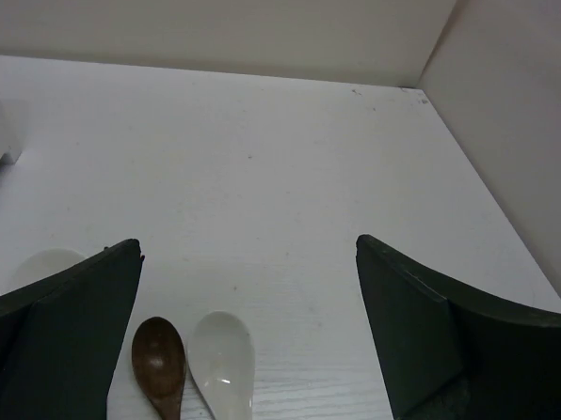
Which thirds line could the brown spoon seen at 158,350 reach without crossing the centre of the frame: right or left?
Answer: left
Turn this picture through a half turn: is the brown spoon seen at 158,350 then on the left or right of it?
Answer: right
